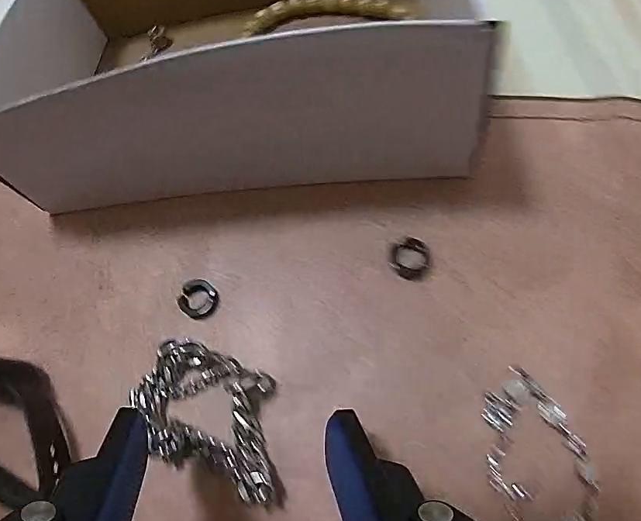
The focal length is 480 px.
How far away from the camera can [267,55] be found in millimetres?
116

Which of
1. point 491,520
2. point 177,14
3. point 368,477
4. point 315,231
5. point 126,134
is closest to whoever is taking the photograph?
point 368,477

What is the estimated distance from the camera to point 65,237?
7.18 inches

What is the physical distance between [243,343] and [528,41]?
183 mm

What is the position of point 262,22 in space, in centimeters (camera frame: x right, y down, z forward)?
(-2.4, -11.5, 20.9)

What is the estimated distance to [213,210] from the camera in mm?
176

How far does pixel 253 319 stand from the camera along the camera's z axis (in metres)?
0.16

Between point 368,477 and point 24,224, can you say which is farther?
point 24,224

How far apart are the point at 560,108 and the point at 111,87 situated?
16.8 cm

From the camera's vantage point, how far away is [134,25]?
22.5cm

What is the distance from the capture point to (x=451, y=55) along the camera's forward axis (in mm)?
114

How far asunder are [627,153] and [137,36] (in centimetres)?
24.5

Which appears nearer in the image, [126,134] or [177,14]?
[126,134]

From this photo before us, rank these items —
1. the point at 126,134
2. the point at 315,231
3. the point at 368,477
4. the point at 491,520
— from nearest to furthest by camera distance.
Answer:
1. the point at 368,477
2. the point at 491,520
3. the point at 126,134
4. the point at 315,231

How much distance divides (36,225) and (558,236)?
21.4cm

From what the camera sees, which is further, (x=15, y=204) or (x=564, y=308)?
(x=15, y=204)

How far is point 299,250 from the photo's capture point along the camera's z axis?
0.539 ft

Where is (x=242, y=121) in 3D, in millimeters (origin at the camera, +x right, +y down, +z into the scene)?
(-23, -43, 141)

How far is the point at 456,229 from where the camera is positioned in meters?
0.16

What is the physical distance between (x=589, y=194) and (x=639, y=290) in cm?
3.9

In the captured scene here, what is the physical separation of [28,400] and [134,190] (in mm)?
89

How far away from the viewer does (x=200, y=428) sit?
0.14 metres

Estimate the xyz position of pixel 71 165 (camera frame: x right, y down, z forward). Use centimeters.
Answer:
(-9.0, -3.7, 15.6)
